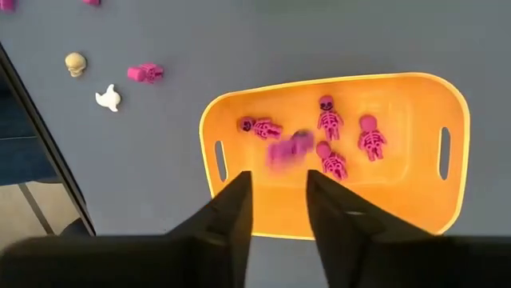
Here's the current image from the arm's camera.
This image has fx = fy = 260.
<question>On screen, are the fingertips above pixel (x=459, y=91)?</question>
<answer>no</answer>
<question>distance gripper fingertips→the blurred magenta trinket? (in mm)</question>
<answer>114</answer>
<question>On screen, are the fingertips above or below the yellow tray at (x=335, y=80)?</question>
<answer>below</answer>
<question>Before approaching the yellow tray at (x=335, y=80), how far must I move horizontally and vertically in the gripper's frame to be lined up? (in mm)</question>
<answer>40 to the right, 36 up</answer>
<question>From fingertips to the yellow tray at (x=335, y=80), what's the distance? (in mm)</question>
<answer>87</answer>
